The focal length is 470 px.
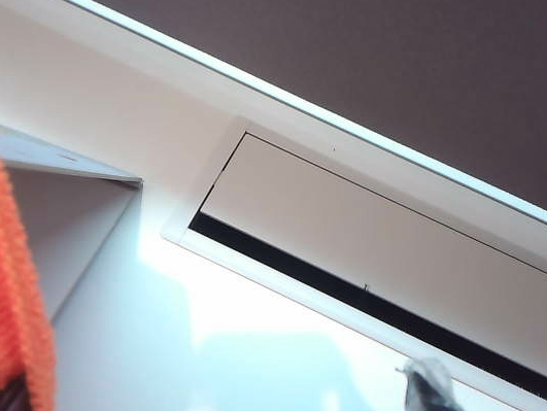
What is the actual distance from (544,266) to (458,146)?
112mm

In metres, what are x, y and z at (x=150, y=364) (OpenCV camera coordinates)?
(-0.066, 0.086, 0.255)

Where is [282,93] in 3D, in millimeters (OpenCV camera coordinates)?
(7, -88, 365)

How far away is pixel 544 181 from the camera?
0.33 meters

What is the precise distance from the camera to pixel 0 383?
0.285ft

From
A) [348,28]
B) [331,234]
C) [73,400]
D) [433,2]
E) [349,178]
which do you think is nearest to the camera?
[73,400]

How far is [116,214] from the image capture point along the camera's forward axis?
293mm

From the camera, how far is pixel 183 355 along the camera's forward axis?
0.859ft

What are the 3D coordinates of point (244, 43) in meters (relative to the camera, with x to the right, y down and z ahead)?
(-0.021, -0.117, 0.336)

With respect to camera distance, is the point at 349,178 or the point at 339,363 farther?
the point at 349,178

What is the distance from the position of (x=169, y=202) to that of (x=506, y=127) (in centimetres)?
22.6

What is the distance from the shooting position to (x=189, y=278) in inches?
11.22

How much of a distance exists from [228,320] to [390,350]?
0.336ft

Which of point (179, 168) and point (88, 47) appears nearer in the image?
point (179, 168)

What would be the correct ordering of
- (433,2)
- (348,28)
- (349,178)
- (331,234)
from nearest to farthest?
(433,2) → (348,28) → (331,234) → (349,178)

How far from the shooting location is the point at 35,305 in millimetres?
90

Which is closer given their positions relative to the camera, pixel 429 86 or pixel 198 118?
pixel 429 86

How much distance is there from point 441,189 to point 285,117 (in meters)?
0.13

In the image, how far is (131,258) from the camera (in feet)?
0.93

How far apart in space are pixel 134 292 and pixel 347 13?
0.21 m

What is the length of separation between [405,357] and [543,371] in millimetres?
97

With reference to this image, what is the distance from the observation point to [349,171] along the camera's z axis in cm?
35.6

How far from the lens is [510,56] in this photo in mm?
270
